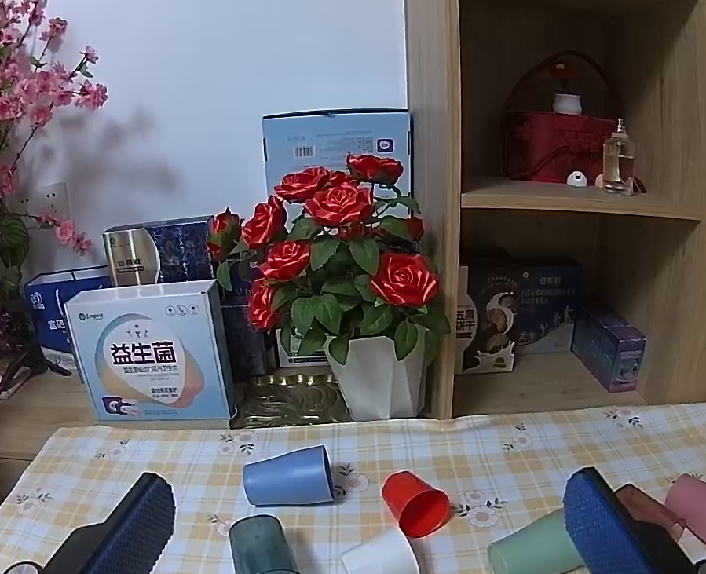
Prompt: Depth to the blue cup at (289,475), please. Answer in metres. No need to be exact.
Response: roughly 0.55 metres

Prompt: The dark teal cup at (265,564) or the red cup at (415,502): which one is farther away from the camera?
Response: the red cup

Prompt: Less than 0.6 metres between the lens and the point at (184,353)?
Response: no

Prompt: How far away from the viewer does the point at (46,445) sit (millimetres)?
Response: roughly 684 millimetres

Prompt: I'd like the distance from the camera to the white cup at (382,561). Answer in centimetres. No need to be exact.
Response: roughly 42 centimetres

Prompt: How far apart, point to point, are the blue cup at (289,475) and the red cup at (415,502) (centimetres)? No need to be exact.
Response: roughly 16 centimetres

